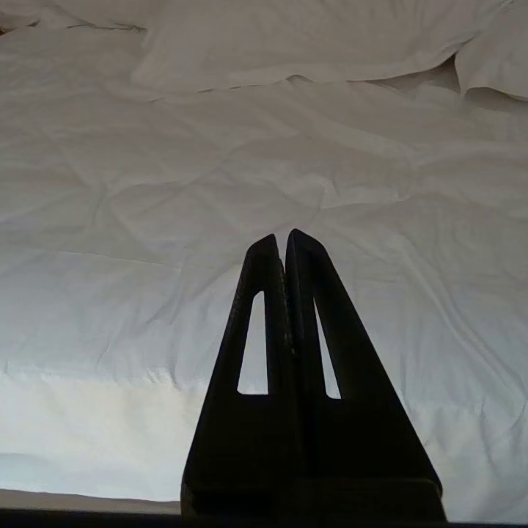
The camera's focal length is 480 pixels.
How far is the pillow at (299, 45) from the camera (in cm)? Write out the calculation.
Real size ~ 60.0 cm
Opposite edges: (144, 45), (460, 45)
Size in the image = 460 - 144 = 316 px
Distance from the camera = focal length * real size / size in the image = 480 * 60.0 / 316 = 91.1 cm
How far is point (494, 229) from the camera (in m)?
0.610
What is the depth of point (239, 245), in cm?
59.3
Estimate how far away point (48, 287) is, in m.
0.556
